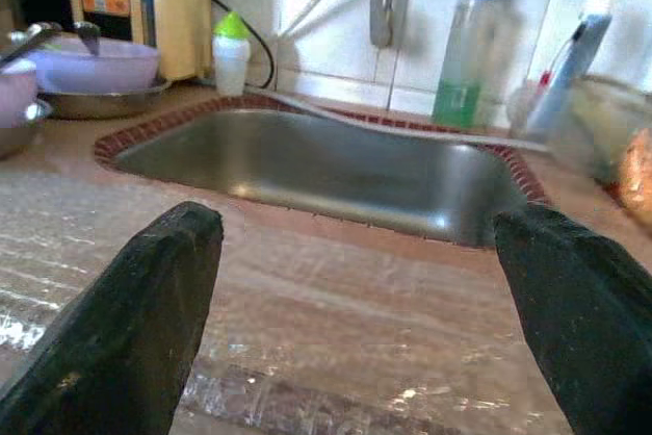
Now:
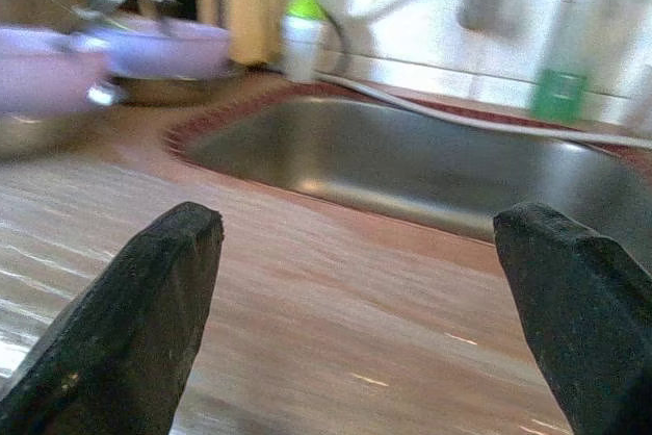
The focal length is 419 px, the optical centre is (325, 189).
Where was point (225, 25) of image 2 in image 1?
[155, 44]
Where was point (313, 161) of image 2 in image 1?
[245, 168]
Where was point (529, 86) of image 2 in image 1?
[431, 97]
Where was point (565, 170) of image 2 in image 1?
[463, 168]
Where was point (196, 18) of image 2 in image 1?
[128, 37]
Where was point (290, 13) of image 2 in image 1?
[219, 32]
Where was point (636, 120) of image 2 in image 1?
[516, 124]
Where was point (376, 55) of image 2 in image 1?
[301, 69]
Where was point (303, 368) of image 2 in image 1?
hidden
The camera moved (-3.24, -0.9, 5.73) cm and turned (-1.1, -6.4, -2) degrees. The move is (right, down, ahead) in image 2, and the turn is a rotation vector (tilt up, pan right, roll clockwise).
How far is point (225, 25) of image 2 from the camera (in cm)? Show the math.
Match in image 1: (155, 44)
Lens distortion: small
Corrected for the turn = (155, 44) rotated by (1.1, 6.4, 2) degrees = (211, 36)
Parallax in x = 211 − 225 = -14 px
Pixels from centre = 211 − 325 = -114 px
Depth = (focal length × move right − pixels from centre × move ahead) ÷ parallax = (419 × (-3.24) − (-114) × 5.73) ÷ (-14) = (-1357.56 − (-653.22)) ÷ (-14) = -704.34 ÷ (-14) = 50.3 cm
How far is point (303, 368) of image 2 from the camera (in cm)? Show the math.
Match in image 1: hidden, so can't triangulate
Estimated depth ≈ 13.6 cm
